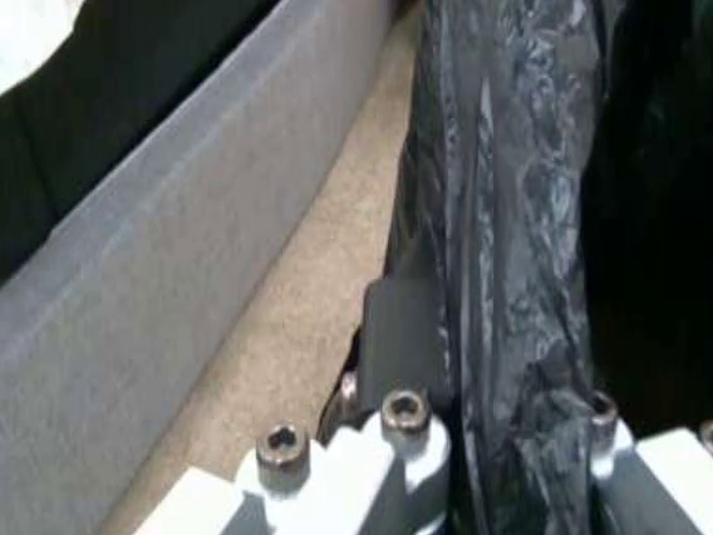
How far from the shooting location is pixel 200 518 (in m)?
0.080

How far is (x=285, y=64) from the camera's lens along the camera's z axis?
68.9 centimetres

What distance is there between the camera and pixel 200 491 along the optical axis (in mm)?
84

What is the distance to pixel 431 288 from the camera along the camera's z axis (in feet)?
0.374

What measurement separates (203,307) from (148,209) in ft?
0.366

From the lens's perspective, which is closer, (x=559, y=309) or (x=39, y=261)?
(x=559, y=309)

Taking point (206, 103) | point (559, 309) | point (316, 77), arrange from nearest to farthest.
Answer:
point (559, 309) < point (206, 103) < point (316, 77)

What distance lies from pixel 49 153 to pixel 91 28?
0.076 metres

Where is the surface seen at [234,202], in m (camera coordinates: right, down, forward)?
(-0.121, -0.049, 0.624)

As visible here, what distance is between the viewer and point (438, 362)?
0.104 meters

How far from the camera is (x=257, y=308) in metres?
0.690

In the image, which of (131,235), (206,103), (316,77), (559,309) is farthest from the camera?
(316,77)

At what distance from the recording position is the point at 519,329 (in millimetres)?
93

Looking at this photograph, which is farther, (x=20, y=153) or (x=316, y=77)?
(x=316, y=77)

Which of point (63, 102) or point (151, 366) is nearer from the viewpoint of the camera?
point (63, 102)

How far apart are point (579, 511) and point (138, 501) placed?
1.726ft

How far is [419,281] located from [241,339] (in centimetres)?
56.8

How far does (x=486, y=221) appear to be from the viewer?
0.100 metres

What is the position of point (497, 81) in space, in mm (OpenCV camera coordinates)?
(25, -25, 106)

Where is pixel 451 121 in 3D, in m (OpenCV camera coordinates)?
(0.018, -0.020, 0.112)

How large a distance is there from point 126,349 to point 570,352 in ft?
1.557

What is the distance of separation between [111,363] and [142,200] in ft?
0.331

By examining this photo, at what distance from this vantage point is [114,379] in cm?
50.1
